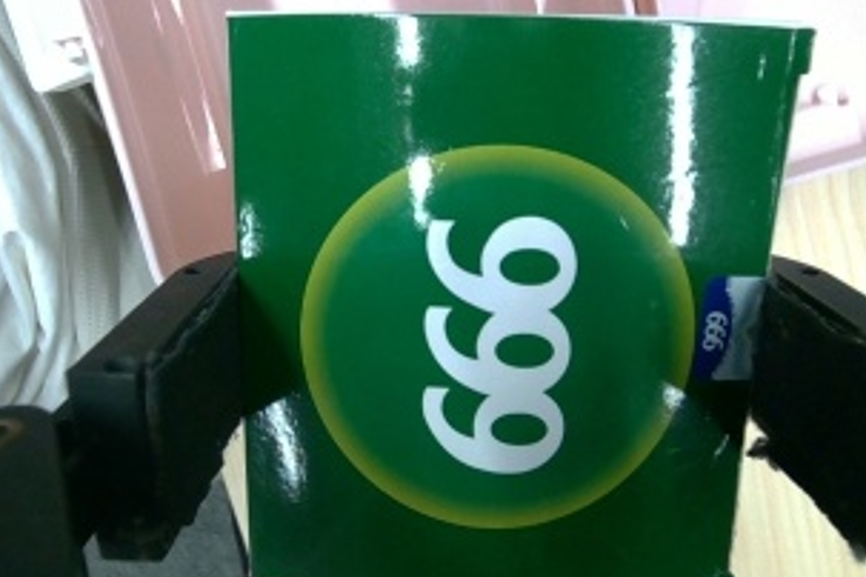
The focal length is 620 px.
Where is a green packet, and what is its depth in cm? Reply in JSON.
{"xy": [507, 172], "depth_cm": 7.9}
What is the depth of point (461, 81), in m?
0.077
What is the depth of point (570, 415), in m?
0.085
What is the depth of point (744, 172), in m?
0.079
